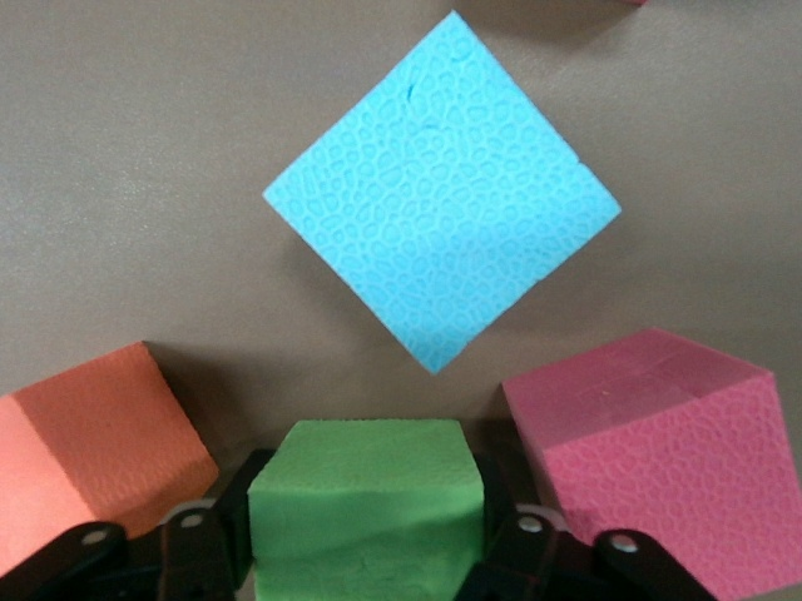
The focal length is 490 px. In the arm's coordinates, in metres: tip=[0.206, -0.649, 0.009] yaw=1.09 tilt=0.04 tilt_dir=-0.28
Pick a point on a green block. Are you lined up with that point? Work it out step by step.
Green block: at (365, 495)
Where the gripper would land: (374, 489)
Offset right in the picture ≈ 0.000 m
Offset up in the picture ≈ 0.018 m
Picture right, in the arm's axes = (cos(yaw), sin(yaw)) = (cos(1.09), sin(1.09)) = (0.462, 0.887)
Picture up, in the arm's axes = (-sin(yaw), cos(yaw)) = (-0.887, 0.462)
Move = offset right × picture right + offset up × picture up = 0.000 × (0.462, 0.887) + 0.018 × (-0.887, 0.462) = (-0.016, 0.008) m
New position = tip + move = (0.206, -0.649) + (-0.016, 0.008) = (0.190, -0.641) m
Distance to move = √((-0.016)² + 0.008²) = 0.018 m
Lined up (within 0.02 m)? 0.018 < 0.02, so yes
